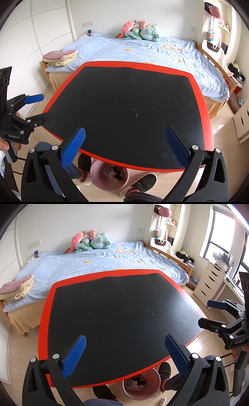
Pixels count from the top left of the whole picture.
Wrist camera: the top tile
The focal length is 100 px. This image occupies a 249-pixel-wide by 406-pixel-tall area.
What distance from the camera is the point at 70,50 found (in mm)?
783

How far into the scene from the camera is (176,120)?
0.928ft

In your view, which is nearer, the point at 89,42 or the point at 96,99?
the point at 96,99

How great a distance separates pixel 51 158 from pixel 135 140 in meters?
0.23

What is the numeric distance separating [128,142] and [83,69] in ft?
1.67

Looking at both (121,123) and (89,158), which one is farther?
(89,158)

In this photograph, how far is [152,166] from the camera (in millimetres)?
199

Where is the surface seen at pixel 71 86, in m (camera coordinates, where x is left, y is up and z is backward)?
(0.270, 0.072, -0.433)

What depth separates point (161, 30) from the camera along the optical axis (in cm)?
113.5

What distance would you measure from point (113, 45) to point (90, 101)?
949mm

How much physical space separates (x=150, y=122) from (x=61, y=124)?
317 millimetres

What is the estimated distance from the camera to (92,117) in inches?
12.29

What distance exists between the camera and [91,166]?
1.325 ft

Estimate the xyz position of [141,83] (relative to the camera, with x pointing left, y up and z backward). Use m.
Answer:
(-0.073, 0.075, -0.410)

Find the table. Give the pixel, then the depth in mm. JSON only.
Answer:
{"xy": [200, 99], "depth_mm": 328}

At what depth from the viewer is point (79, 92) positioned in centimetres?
40.2

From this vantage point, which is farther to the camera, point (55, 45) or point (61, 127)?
point (55, 45)

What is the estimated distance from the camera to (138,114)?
310 mm
